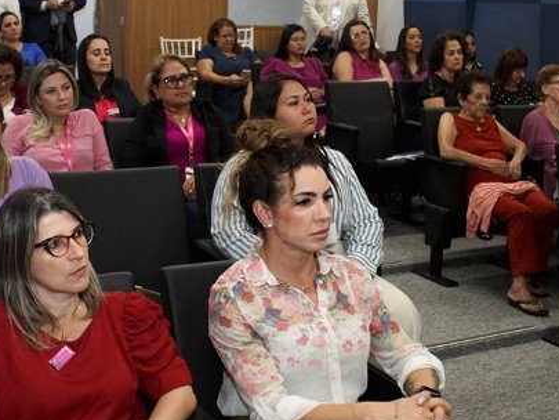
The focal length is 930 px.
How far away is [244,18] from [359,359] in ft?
30.1

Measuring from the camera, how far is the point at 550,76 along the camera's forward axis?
5159 millimetres

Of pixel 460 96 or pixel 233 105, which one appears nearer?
pixel 460 96

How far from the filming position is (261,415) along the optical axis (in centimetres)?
202

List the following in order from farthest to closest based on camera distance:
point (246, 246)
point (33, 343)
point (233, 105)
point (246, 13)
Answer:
point (246, 13) → point (233, 105) → point (246, 246) → point (33, 343)

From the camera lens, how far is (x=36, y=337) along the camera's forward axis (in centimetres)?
192

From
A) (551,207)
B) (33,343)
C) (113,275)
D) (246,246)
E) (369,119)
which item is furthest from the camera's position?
(369,119)

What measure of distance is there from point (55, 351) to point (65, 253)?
0.68 feet

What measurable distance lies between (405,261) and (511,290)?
2.23 feet

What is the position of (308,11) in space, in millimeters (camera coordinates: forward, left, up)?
(8908, -267, 1855)

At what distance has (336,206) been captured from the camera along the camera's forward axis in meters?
3.11

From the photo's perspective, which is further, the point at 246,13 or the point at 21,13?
the point at 246,13

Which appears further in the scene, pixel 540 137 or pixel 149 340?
pixel 540 137

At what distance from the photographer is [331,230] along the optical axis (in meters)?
3.08

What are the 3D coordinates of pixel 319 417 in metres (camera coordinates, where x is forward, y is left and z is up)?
(1.97, -0.08, -0.44)

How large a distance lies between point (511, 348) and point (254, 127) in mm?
1761

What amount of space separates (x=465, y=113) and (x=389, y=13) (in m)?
5.41

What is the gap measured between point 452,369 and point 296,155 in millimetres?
1819

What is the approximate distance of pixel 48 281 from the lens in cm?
193

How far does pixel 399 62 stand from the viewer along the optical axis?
7.22m

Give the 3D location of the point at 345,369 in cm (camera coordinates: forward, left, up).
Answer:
(217, -15, -37)

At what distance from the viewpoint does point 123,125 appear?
442 centimetres

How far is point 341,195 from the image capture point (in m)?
3.14
